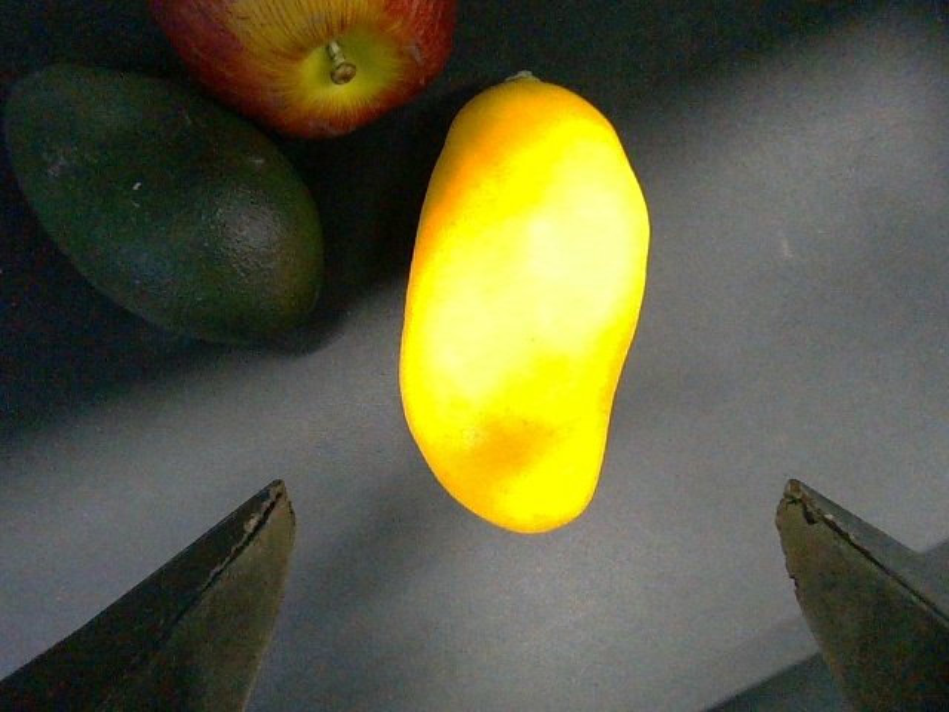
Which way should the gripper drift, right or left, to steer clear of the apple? Right.
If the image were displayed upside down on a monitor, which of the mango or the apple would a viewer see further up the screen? The mango.
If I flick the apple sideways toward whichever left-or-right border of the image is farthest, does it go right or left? Right.
